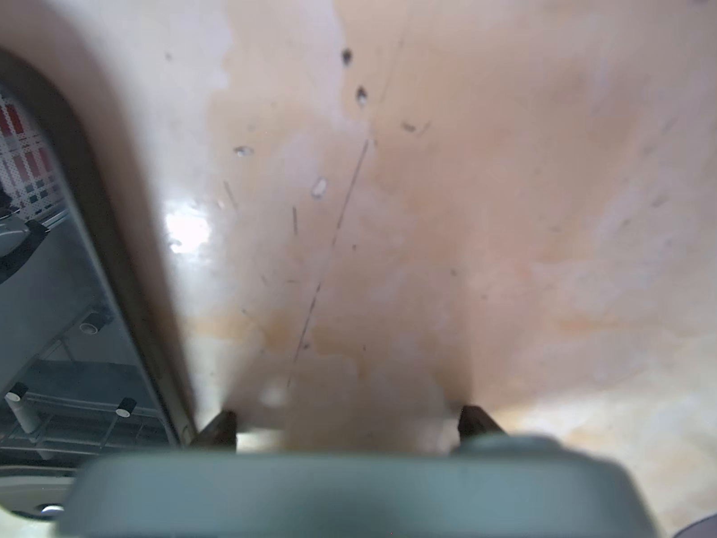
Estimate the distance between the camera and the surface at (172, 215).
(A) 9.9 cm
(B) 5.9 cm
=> (B) 5.9 cm
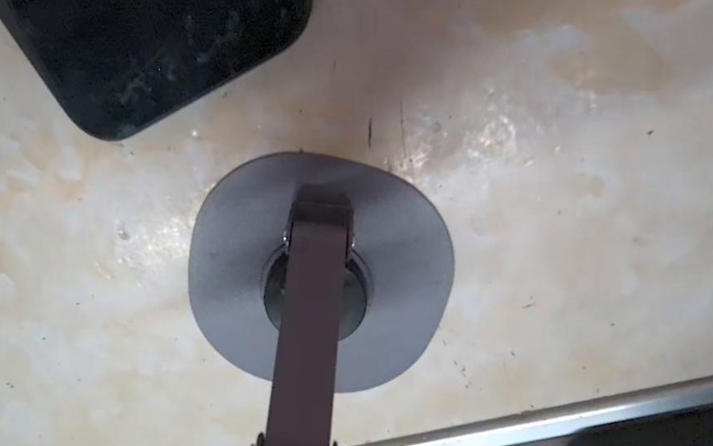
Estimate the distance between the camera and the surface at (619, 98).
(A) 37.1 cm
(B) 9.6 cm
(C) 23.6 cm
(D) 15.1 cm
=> (D) 15.1 cm
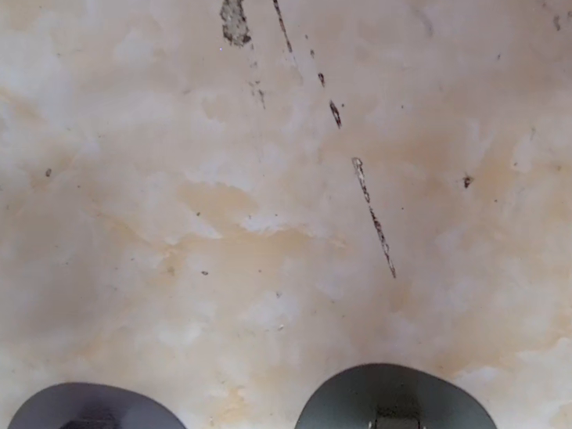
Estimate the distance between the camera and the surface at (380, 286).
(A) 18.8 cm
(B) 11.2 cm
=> (A) 18.8 cm
